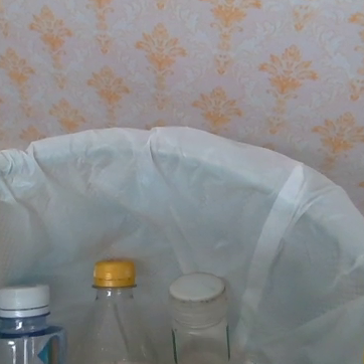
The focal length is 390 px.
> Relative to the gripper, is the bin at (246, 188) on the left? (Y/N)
N.
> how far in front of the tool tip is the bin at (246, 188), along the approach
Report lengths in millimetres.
128 mm.
